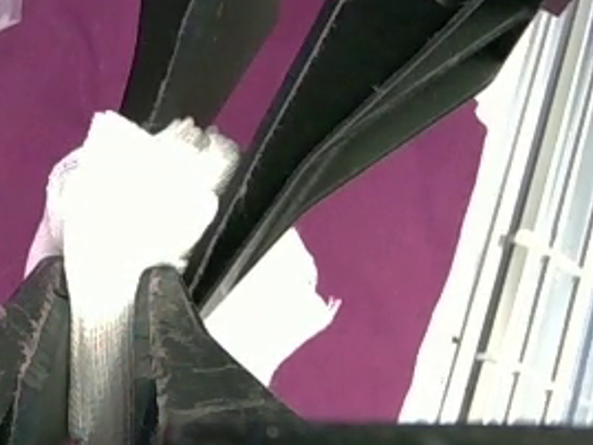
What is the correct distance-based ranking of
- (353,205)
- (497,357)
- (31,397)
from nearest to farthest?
(31,397)
(353,205)
(497,357)

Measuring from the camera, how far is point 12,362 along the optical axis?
0.308 ft

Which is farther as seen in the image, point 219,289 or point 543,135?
point 543,135

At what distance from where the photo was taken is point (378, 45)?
4.81 inches

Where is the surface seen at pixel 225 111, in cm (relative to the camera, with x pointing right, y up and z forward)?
(-2.8, 4.3, 33.7)

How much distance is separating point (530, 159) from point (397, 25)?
0.366 metres

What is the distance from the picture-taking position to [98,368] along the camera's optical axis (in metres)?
0.124

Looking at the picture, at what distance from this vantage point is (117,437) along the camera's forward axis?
0.123 m

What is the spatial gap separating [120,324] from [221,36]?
52 millimetres

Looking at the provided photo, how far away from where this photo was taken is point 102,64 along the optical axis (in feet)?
0.964

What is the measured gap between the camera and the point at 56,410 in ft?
0.343

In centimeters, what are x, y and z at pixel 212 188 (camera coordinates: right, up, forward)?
(-1.4, 0.6, 14.7)

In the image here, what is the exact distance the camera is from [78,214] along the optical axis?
0.129 m

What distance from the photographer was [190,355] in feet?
0.327

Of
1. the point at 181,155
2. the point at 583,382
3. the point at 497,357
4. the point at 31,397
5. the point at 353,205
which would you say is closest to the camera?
the point at 31,397

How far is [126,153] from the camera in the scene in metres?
0.135

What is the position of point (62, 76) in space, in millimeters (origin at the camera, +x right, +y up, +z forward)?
(-79, 50, 283)

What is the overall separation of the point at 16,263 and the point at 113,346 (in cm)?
15.8

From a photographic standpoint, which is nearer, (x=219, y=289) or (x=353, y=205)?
(x=219, y=289)

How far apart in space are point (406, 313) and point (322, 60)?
28.1 centimetres

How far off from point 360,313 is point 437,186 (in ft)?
0.248
